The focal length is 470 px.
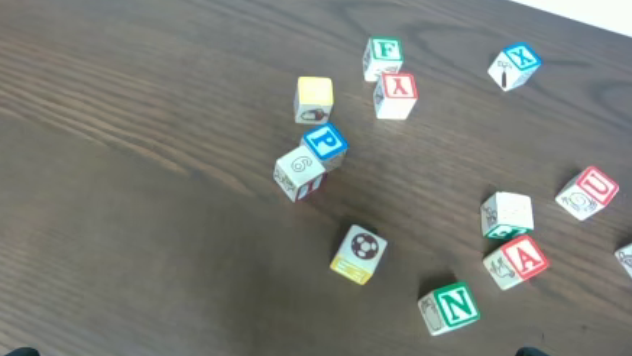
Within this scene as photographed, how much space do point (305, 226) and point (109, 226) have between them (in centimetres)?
16.0

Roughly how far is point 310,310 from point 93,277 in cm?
16.8

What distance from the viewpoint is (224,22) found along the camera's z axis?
49.1 cm

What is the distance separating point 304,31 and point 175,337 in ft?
1.092

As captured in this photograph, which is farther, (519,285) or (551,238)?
(551,238)

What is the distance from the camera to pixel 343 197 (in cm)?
41.2

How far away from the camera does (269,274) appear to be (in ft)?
1.201

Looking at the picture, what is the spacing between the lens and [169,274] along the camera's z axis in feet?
1.153

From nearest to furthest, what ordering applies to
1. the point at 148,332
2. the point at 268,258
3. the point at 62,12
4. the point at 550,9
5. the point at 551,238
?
the point at 148,332 < the point at 268,258 < the point at 551,238 < the point at 62,12 < the point at 550,9

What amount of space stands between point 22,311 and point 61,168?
12.2cm

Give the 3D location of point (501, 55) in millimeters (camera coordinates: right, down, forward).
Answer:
(183, -121, 494)

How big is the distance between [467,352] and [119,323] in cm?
26.5

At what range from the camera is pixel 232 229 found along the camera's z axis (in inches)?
14.91

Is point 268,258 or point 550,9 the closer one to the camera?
point 268,258

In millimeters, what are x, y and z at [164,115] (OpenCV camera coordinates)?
(-139, -57, 422)

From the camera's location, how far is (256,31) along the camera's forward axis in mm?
492

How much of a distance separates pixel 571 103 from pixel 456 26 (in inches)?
5.69

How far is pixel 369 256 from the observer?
1.164ft

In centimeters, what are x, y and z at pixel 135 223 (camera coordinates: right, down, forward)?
(-14.6, 3.7, 36.7)

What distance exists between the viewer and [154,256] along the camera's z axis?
35.6 cm

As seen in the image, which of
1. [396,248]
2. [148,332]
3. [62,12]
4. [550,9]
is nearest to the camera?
[148,332]

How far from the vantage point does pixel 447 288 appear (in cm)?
35.4

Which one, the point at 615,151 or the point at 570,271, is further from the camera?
the point at 615,151
